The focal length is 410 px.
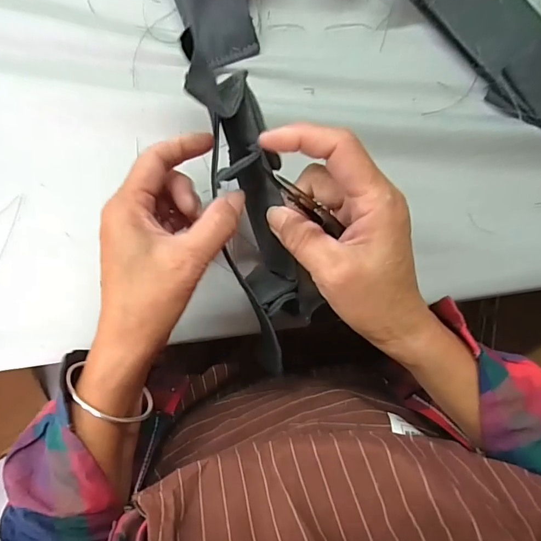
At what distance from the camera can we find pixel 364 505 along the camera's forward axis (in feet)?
0.59

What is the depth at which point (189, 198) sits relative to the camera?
0.877 ft

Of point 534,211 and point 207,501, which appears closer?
point 207,501

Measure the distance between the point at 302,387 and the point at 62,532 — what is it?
0.20 metres

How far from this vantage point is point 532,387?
0.26 meters

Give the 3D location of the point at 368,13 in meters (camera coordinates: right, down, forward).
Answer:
(0.066, -0.173, 0.322)

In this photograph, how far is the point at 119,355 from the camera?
0.21 meters

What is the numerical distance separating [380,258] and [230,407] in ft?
0.64

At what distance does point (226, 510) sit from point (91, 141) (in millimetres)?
278

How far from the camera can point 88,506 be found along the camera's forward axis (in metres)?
0.22

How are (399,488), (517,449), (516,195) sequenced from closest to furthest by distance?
(399,488) < (517,449) < (516,195)

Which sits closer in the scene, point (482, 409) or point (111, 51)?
point (482, 409)

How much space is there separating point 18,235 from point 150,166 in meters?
0.16

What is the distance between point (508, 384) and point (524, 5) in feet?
0.81

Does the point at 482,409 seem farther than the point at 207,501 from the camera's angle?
Yes

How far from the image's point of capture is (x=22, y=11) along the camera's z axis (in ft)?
1.09

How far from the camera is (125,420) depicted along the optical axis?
23.3cm

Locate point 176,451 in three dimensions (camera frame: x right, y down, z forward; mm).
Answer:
(-79, 153, 317)

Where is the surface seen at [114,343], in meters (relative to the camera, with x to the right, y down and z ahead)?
(-0.086, 0.042, 0.216)

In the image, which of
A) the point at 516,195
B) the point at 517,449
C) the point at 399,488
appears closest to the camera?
the point at 399,488

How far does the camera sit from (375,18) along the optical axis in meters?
0.32

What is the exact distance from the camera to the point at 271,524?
0.18 m

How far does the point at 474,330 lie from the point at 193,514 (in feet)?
1.51
